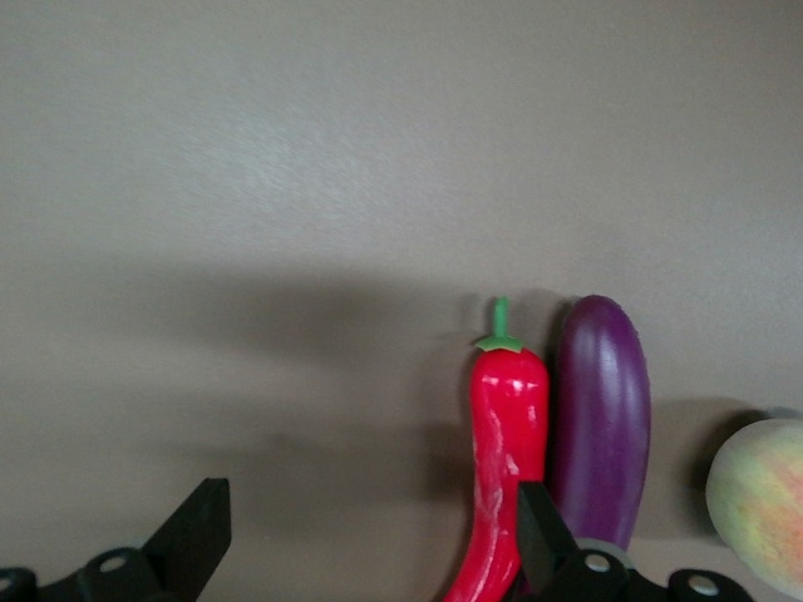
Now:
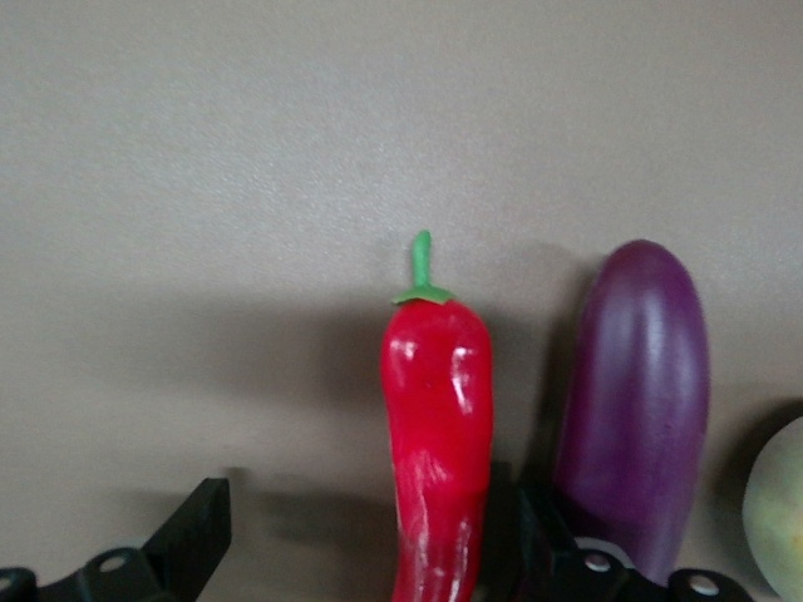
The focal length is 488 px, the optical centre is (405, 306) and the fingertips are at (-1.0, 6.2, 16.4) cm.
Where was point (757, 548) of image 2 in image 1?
[721, 526]
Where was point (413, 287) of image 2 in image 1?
[492, 336]
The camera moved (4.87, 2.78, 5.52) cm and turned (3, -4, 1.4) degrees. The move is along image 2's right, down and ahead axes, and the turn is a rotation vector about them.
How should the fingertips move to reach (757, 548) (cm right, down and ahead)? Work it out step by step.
Match in image 1: (721, 526)
Lens distortion: small, but there's too little parallax to triangulate reliably
Estimated depth ~ 15.0 cm
Right of the camera = (x - centre x) * depth / focal length = (757 - 405) * 15.0 / 488 = 10.8 cm
Down from the camera = (y - centre y) * depth / focal length = (548 - 306) * 15.0 / 488 = 7.4 cm
From the fingertips = (right, down, depth) - fingertips = (10.8, 7.4, 15.0) - (-1.0, 6.2, 16.4) = (11.8, 1.2, -1.4) cm
Between the fingers? no
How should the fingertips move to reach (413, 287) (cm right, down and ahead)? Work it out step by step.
Match in image 1: (492, 336)
Lens distortion: small
With the camera's turn undone = (492, 336) rotated by (-3, 4, -1.4) degrees = (529, 360)
Shift in x = 529 - 413 = 116 px
Pixels from centre = 529 - 405 = 124 px
Depth = (focal length * move right - pixels from centre * move ahead) / shift = (488 * 4.87 - 124 * 5.52) / 116 = (2376.56 - 684.48) / 116 = 1692.08 / 116 = 14.6 cm
Right of the camera = (x - centre x) * depth / focal length = (413 - 405) * 14.6 / 488 = 0.2 cm
Down from the camera = (y - centre y) * depth / focal length = (287 - 306) * 14.6 / 488 = -0.6 cm
From the fingertips = (right, down, depth) - fingertips = (0.2, -0.6, 14.6) - (-1.0, 6.2, 16.4) = (1.2, -6.8, -1.8) cm
Between the fingers? no
